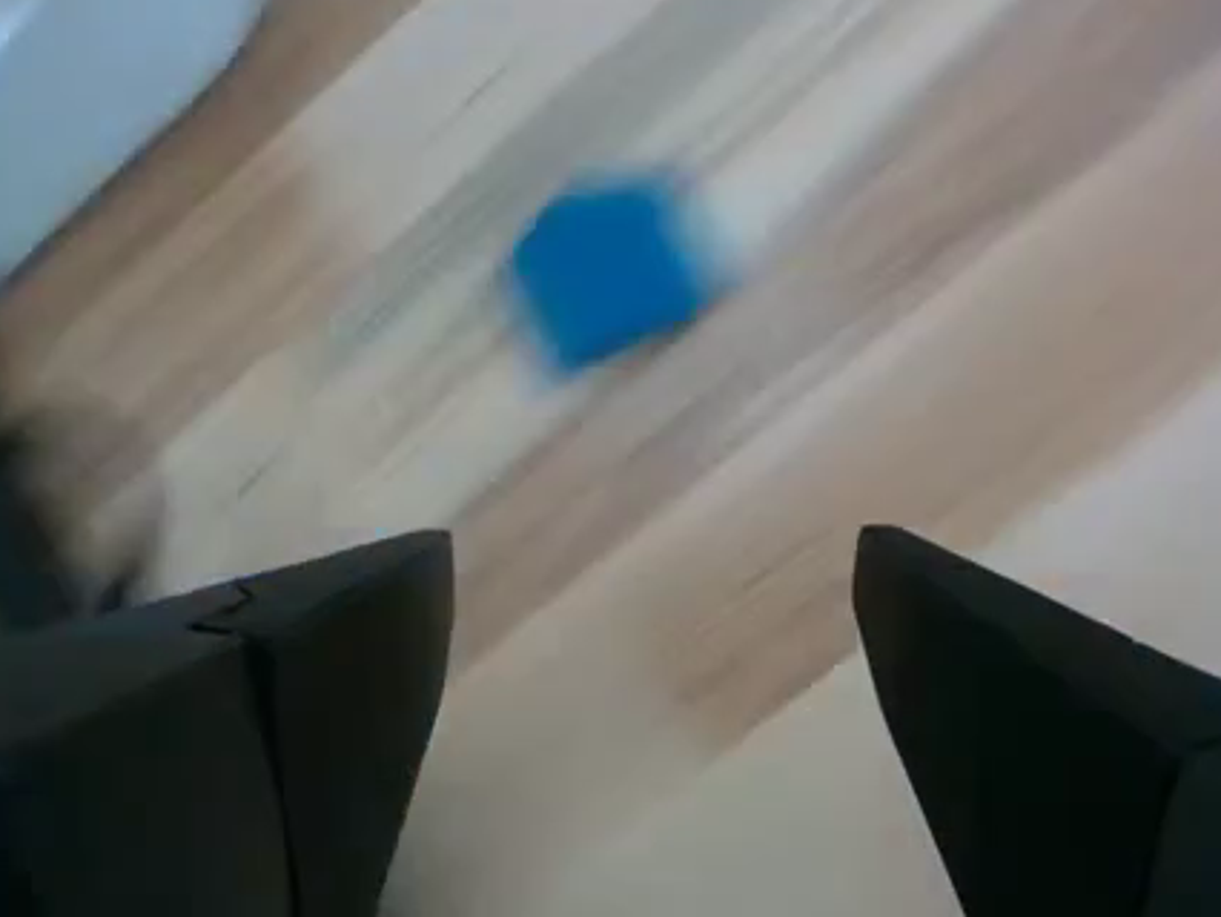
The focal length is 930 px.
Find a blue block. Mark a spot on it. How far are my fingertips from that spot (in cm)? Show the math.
Where the fingertips would meet: pixel (654, 574), depth ≈ 11.0 cm
Blue block: pixel (606, 267), depth ≈ 20.0 cm
Ahead = object depth - fingertip depth = 20.0 - 11.0 = 9.0 cm
Right of the fingertips ≈ -0.2 cm
Down from the fingertips ≈ -5.0 cm
Distance = sqrt(ahead^2 + right^2 + down^2) = sqrt(9.0^2 + (-0.2)^2 + (-5.0)^2) = 10.3 cm
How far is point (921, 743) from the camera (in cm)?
8.9
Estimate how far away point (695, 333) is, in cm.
19.7
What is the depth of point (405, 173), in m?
0.218
